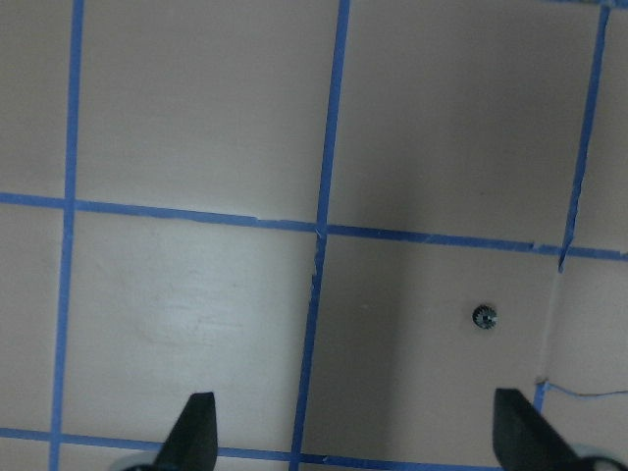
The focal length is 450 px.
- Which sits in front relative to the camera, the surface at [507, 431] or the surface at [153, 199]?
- The surface at [507, 431].
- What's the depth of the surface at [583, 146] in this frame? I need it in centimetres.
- About 38.2 cm.
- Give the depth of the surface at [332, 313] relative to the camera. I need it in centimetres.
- About 39.9 cm.
